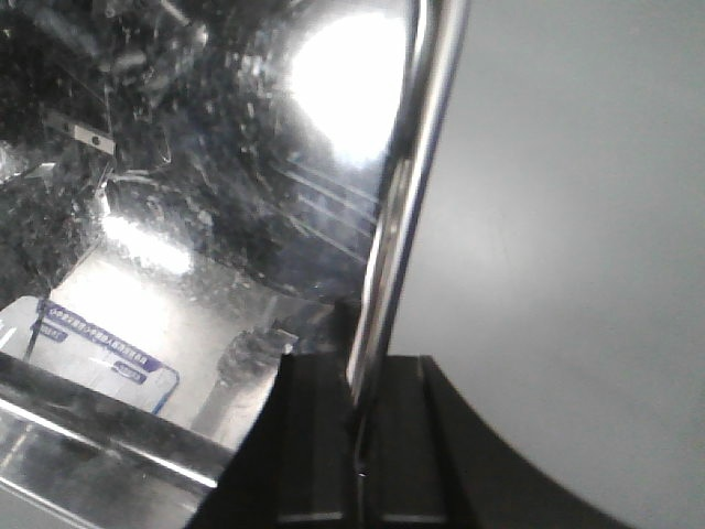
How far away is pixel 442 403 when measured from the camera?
9.1 cm

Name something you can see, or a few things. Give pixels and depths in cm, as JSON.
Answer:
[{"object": "shiny strip", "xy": [99, 440], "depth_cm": 20.7}]

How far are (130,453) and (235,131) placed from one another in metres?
0.128

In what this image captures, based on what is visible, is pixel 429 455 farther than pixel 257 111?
No

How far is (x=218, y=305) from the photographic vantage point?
0.606ft

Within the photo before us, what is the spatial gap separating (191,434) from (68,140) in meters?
0.112

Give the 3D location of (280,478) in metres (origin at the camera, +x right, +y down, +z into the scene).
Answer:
(-0.010, 0.033, 0.077)

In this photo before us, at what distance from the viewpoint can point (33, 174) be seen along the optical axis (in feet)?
0.616

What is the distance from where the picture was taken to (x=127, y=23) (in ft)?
0.531

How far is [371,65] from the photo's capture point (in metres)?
0.144

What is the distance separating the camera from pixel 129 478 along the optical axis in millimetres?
201

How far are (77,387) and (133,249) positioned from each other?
0.200ft

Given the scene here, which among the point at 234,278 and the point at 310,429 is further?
the point at 234,278

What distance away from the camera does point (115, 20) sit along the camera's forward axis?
162mm

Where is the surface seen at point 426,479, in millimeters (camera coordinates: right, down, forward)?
(11, 34, 81)

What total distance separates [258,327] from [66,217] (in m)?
0.076

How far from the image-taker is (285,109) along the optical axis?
0.513ft

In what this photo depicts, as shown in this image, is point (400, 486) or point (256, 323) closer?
point (400, 486)
